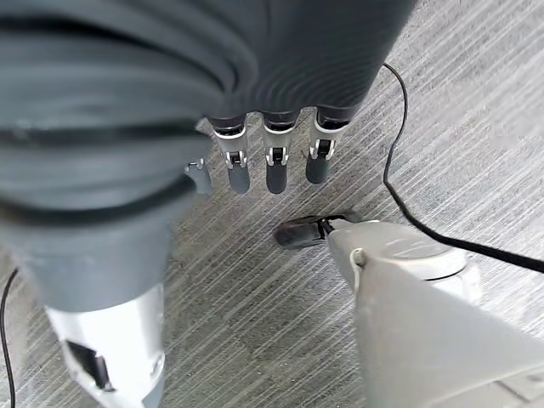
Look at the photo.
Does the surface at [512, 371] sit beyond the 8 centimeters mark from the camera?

Yes

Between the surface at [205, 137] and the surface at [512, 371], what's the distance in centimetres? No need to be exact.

About 16 centimeters

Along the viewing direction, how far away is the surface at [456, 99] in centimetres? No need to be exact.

About 54 centimeters

